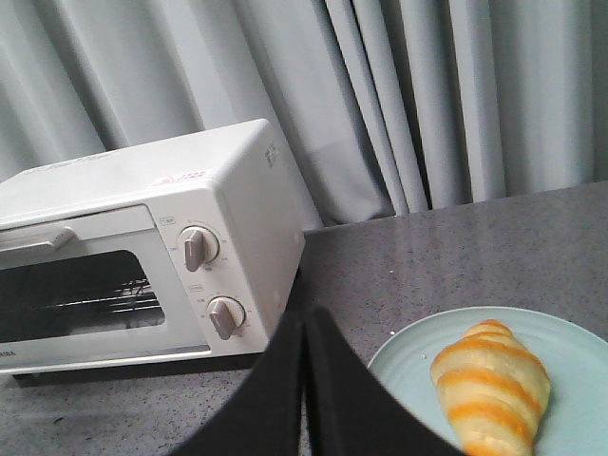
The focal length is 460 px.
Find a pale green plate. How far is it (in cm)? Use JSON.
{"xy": [573, 353], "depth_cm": 37.8}
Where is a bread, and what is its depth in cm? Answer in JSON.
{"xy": [492, 385], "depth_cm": 32.9}
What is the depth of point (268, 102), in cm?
69.2
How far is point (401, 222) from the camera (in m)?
0.678
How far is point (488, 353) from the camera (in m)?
0.347
